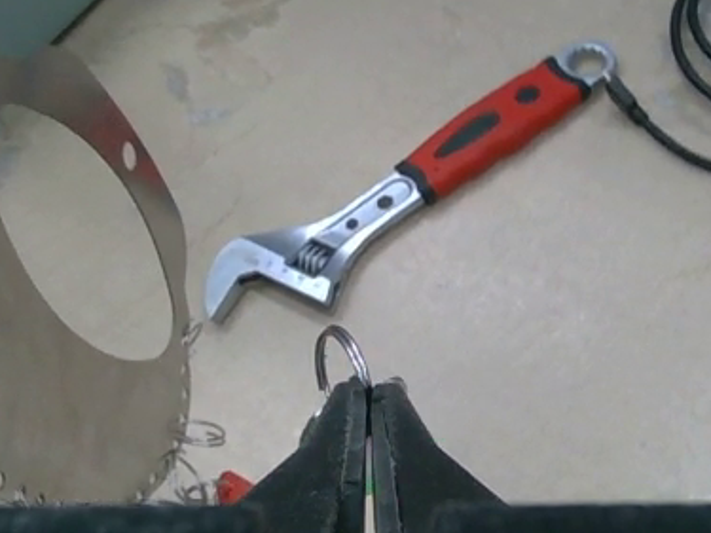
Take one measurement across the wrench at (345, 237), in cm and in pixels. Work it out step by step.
True size ~ 23.0 cm
Opposite edges: (209, 317), (588, 97)
Size in pixels = sqrt((588 - 209)**2 + (317 - 97)**2) = 438 px
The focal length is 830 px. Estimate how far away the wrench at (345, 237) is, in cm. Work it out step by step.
Depth = focal length * true size / size in pixels = 830 * 23.0 / 438 = 43.6 cm
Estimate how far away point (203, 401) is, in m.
0.40
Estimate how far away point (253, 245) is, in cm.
42.2
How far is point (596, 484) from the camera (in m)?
0.34
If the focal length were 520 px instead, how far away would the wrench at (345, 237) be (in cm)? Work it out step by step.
Depth = focal length * true size / size in pixels = 520 * 23.0 / 438 = 27.3 cm
